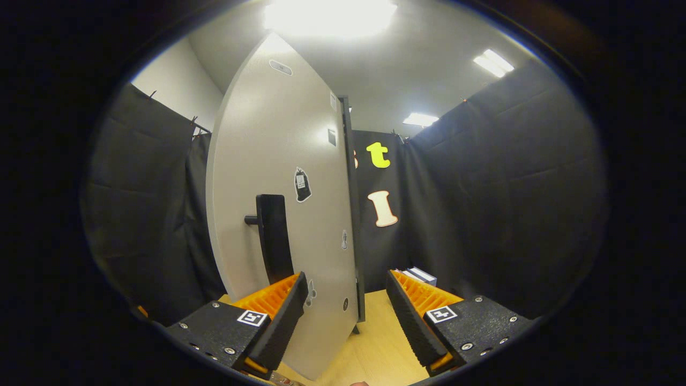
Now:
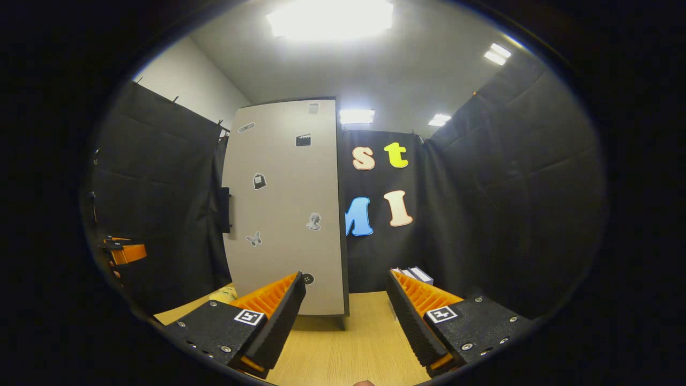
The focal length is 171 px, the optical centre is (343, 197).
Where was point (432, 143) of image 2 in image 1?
[414, 144]
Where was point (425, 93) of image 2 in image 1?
[403, 93]
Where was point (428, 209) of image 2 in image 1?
[411, 210]
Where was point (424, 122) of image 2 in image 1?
[399, 120]
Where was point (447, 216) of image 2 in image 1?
[430, 215]
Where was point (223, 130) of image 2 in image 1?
[197, 127]
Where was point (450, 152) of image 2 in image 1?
[433, 154]
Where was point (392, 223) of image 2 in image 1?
[378, 223]
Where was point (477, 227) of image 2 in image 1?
[461, 225]
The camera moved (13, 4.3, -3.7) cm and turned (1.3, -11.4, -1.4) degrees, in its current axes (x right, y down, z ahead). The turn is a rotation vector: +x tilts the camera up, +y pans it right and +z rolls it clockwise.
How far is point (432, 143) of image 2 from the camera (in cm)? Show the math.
Match in image 1: (414, 144)
Lens distortion: too large to triangulate
Estimated depth: about 122.9 cm
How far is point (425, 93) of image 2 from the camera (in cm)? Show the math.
Match in image 1: (403, 93)
Lens distortion: too large to triangulate
Estimated depth: about 202.1 cm
